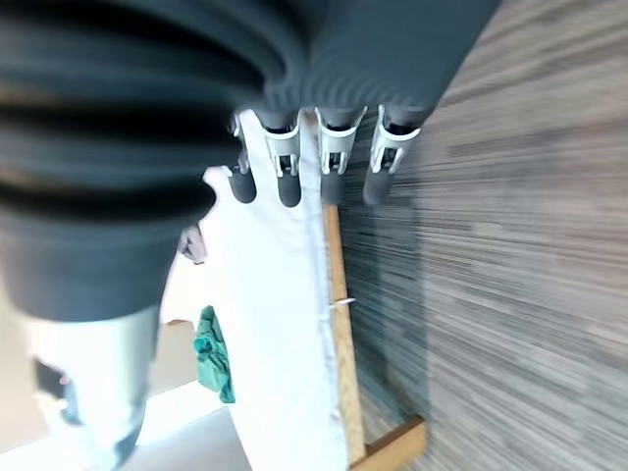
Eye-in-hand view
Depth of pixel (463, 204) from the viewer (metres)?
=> About 0.711 m.
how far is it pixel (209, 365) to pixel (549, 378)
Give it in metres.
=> About 0.785 m.
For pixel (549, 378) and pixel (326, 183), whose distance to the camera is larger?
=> Pixel (549, 378).
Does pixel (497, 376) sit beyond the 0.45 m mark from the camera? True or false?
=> True.
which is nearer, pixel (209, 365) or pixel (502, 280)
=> Pixel (502, 280).
